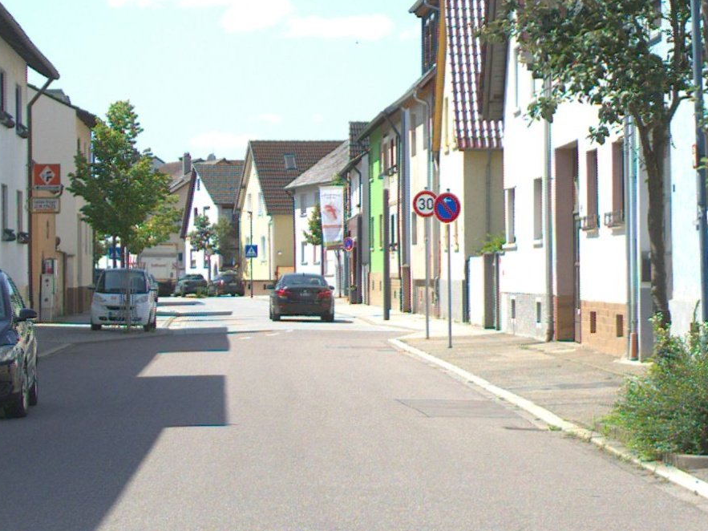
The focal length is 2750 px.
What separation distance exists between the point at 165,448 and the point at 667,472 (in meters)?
4.51

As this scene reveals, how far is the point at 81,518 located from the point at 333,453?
19.7ft

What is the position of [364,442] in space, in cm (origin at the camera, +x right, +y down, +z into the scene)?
(9, 154, 2414)

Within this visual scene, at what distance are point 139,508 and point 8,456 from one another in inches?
213

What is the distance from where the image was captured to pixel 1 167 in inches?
2296

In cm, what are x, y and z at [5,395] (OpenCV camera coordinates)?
(-364, 134, 2864)

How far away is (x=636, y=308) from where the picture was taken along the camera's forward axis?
145 feet

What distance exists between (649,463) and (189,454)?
370cm

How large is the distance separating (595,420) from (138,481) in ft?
29.2

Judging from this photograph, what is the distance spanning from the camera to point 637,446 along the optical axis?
23.3 m

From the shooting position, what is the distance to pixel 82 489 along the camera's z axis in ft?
61.5

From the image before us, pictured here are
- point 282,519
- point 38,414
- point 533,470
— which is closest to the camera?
point 282,519

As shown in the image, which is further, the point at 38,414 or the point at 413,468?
the point at 38,414

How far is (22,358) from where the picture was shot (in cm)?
2863

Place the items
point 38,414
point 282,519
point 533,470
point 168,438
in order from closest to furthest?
point 282,519, point 533,470, point 168,438, point 38,414

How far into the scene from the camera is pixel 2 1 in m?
56.7

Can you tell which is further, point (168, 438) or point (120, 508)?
point (168, 438)

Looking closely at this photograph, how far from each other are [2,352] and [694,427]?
9742 millimetres

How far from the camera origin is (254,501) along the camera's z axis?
17793 millimetres

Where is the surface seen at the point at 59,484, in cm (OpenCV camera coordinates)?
(-208, 154, 1944)

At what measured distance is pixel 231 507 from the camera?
1727 cm

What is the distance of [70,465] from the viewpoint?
21.3 meters

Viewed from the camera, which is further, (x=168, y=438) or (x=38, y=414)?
(x=38, y=414)
